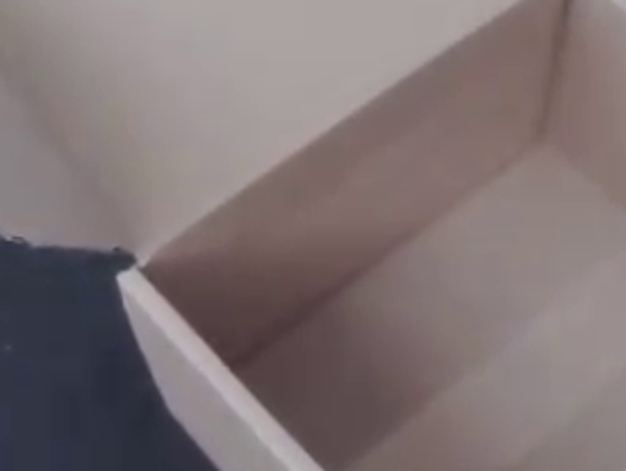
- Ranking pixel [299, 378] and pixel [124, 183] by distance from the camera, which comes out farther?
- pixel [299, 378]
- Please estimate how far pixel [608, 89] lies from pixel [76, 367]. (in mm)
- 198 millimeters
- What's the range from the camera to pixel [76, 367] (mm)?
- 411 millimeters
